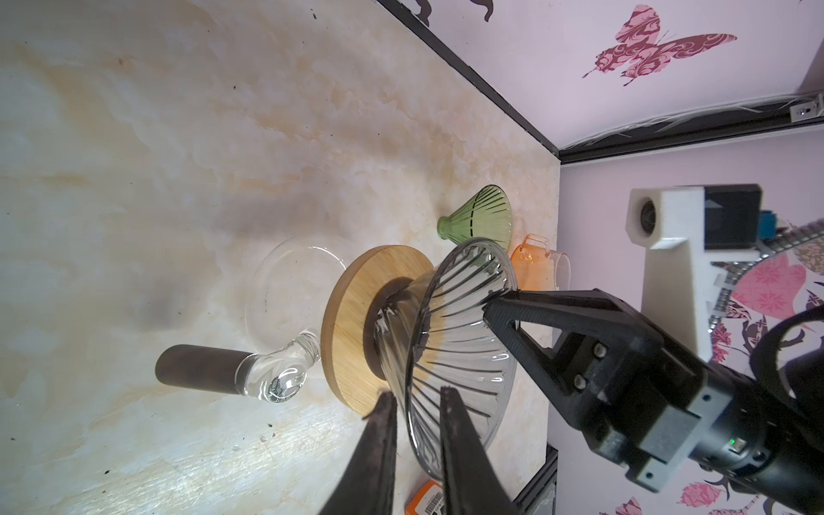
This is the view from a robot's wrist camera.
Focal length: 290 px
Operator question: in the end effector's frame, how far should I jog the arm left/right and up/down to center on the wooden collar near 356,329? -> It's 0.032 m to the left and 0.025 m down.
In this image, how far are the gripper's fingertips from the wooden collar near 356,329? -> I'd put it at 0.075 m.
